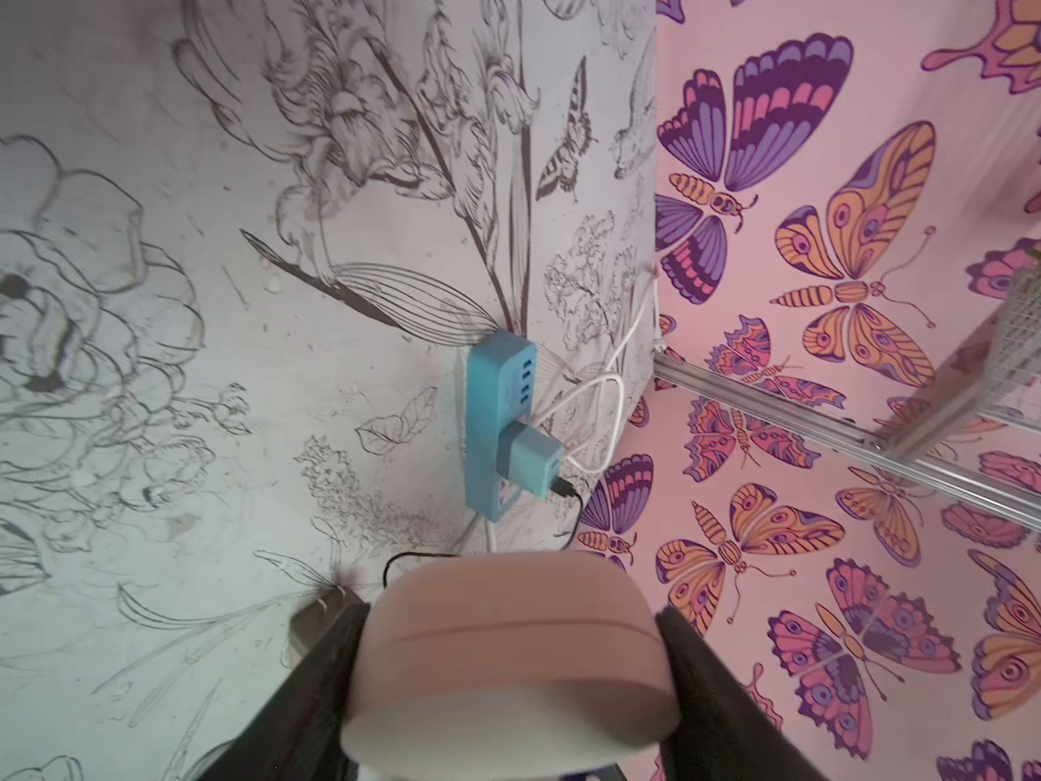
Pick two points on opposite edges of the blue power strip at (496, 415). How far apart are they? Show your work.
Real size: about 15.8 cm
Edges: (488, 518), (504, 331)
Size in pixels = sqrt((504 - 488)^2 + (518 - 331)^2) = 188 px
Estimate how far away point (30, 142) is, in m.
0.118
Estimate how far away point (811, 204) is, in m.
0.483
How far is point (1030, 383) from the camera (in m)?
0.483
